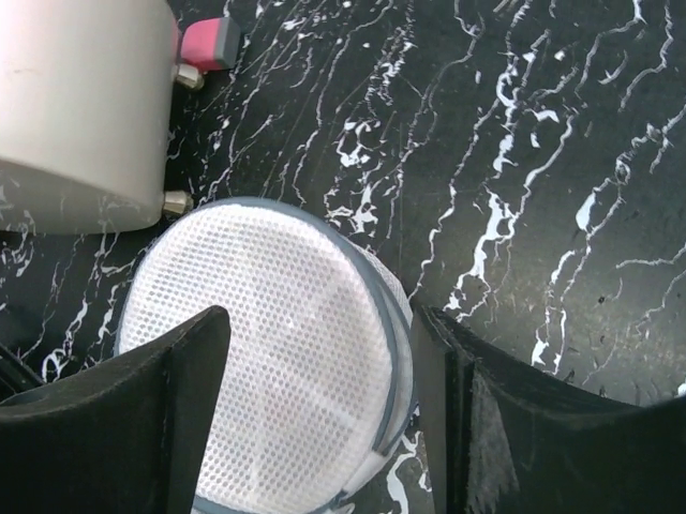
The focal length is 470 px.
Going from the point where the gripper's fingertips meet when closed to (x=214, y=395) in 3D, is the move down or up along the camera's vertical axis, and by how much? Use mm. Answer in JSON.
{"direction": "down", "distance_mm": 20}

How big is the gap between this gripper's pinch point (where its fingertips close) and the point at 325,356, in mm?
77

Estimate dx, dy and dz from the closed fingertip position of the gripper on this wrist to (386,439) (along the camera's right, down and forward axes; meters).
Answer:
(0.027, 0.064, 0.059)

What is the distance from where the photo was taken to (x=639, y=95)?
1.042 feet

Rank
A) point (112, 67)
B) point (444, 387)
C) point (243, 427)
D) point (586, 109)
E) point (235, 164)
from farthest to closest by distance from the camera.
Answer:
point (235, 164) > point (586, 109) > point (112, 67) > point (243, 427) > point (444, 387)

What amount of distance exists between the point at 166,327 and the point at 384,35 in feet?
0.972

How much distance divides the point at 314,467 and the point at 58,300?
1.236ft

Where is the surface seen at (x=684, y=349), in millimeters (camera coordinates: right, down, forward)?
(211, 57, 283)

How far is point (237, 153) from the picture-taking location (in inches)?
16.69

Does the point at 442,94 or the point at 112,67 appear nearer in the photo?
the point at 112,67

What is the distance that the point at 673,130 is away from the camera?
307mm

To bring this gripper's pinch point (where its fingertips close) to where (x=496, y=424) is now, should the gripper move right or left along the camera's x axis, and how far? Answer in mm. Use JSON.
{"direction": "right", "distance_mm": 32}

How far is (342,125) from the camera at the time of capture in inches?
15.43

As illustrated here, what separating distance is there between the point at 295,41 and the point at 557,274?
0.303 metres

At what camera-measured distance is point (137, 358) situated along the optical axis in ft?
0.317

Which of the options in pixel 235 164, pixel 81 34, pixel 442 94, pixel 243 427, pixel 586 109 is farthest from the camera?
pixel 235 164

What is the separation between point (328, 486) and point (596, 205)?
0.821ft

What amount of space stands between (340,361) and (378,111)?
9.39 inches

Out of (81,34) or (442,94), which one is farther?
(442,94)

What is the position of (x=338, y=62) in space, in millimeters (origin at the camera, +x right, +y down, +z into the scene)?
(-4, -169, 405)

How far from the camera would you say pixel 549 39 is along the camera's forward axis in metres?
0.346

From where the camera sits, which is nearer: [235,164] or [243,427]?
[243,427]

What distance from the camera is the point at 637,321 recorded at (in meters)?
0.294

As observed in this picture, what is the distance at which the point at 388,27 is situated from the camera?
0.394 metres

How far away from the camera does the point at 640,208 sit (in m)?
0.305

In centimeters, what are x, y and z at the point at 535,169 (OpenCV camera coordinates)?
(13.8, -6.3, 33.2)

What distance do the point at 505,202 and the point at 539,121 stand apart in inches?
2.57
